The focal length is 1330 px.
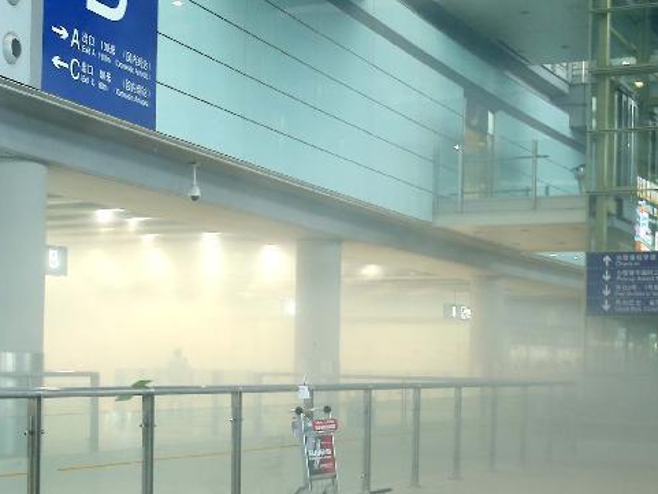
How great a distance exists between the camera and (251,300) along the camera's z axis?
37038 mm

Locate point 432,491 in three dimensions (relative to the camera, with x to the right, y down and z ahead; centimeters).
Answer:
(94, 222, 1213)

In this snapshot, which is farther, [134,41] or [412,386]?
[134,41]

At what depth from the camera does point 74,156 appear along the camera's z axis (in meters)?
16.2

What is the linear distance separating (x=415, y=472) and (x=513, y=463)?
2971 millimetres

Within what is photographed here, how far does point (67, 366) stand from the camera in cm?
3623

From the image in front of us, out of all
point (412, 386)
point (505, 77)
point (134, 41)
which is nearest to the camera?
point (412, 386)

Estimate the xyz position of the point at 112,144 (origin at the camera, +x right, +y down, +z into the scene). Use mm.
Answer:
(-2763, -1312, 16952)

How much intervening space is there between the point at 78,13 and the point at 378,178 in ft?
30.7

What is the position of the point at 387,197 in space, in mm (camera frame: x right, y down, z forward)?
(1036, -869, 23439)

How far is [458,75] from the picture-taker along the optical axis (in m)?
26.3

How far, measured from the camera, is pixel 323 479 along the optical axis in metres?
10.2

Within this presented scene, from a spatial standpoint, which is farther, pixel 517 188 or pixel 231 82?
pixel 517 188

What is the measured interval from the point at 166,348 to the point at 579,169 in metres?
14.7

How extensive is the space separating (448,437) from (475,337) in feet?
68.9

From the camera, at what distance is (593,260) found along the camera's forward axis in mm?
20645

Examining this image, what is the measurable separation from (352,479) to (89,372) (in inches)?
253

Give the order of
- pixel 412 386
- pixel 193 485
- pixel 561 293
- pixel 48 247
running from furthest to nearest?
pixel 561 293
pixel 48 247
pixel 412 386
pixel 193 485

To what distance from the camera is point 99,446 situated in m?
8.72

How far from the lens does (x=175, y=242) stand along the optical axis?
103 ft

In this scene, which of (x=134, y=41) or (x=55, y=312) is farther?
(x=55, y=312)

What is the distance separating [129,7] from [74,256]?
1914 cm

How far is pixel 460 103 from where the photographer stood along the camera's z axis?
26.3 meters
